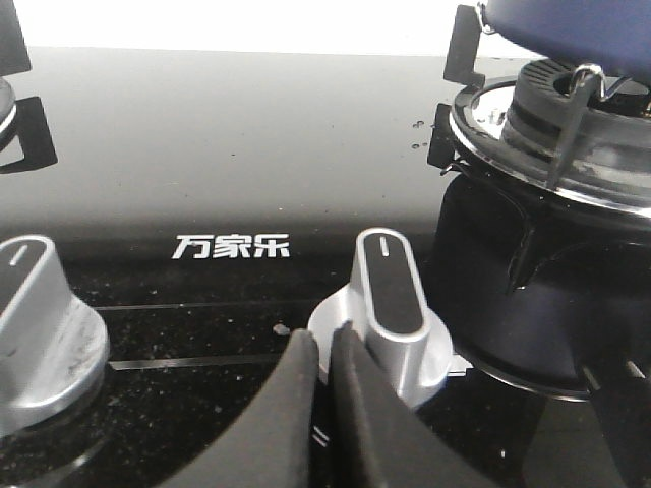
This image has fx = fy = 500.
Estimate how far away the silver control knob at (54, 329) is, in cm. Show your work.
Physical span ~ 4.6 cm
Endpoints: (54, 246), (54, 413)
Span in the image = 413 - 246 = 167 px
Depth = focal length * physical span / span in the image = 500 * 4.6 / 167 = 13.8 cm
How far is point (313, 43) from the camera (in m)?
0.535
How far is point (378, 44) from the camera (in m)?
0.513
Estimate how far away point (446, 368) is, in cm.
13.5
